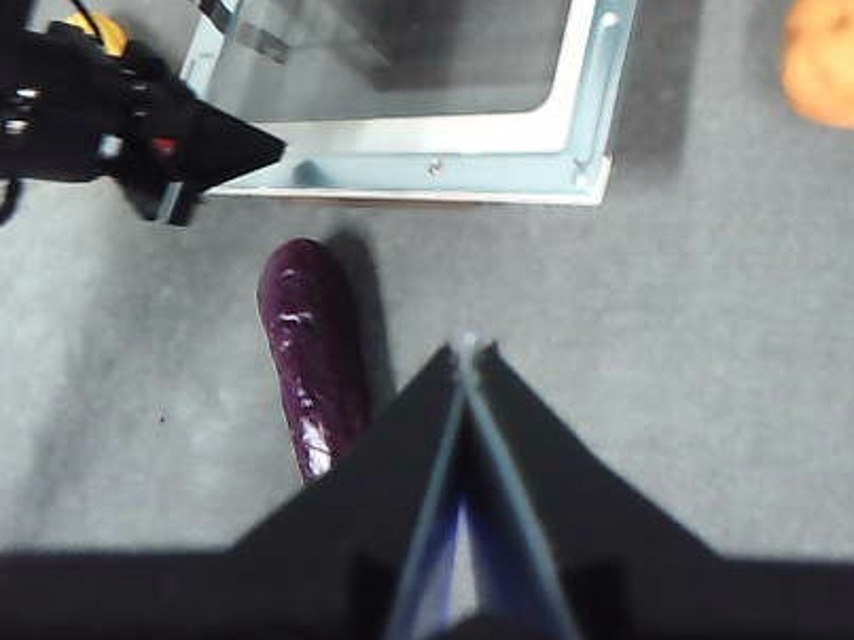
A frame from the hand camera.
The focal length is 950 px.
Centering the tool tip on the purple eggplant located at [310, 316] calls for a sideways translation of 79 millimetres to the left.
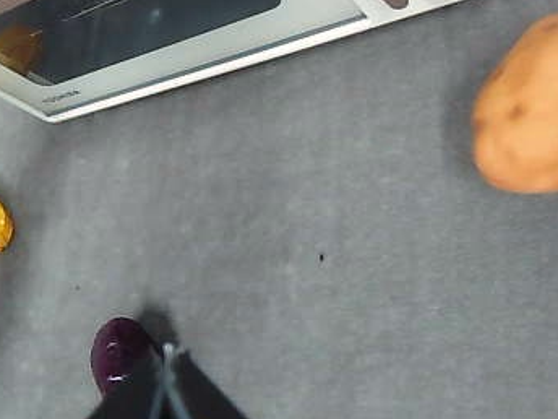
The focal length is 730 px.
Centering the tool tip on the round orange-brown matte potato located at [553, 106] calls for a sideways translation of 175 millimetres to the right.
